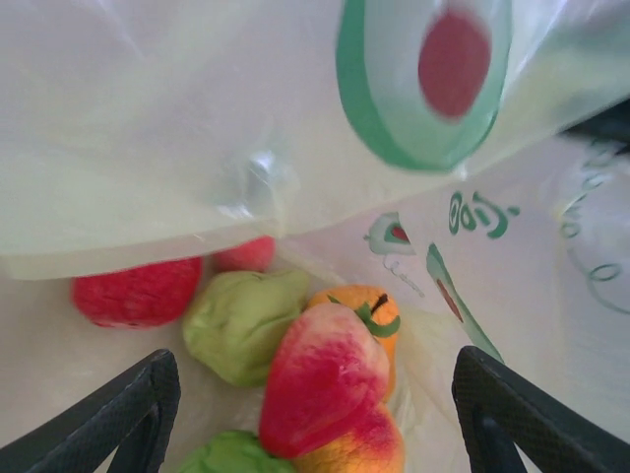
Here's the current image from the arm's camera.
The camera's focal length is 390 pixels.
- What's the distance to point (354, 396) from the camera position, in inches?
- Approximately 6.6in
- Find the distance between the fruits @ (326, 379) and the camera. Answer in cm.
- Approximately 16.6cm
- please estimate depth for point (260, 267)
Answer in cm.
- Approximately 25.1cm
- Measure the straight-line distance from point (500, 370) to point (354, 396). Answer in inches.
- Approximately 4.1in
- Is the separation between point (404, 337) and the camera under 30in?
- Yes
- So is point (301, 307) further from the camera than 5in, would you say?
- Yes
